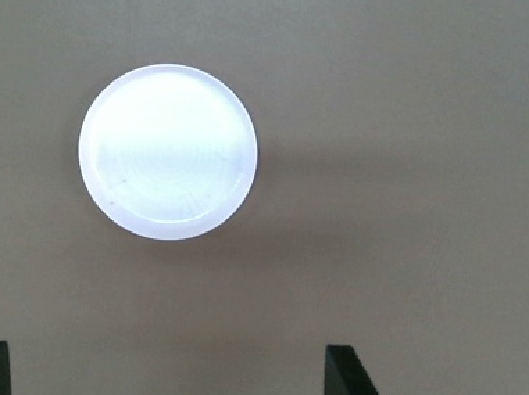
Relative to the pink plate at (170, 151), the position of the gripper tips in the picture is lower.
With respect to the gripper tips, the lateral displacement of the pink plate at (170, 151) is 25 millimeters left.
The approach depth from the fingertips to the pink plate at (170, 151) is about 412 millimeters.
